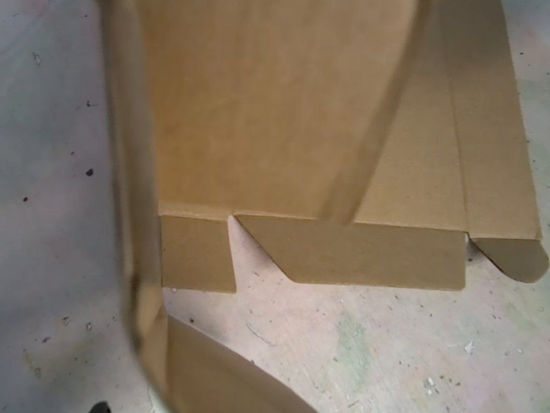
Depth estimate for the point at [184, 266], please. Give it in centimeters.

17.1

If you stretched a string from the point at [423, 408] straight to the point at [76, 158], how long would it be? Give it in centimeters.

21.9

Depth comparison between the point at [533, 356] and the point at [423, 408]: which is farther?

point at [533, 356]

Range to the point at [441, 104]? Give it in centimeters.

24.6

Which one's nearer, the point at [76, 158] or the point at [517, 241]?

point at [76, 158]

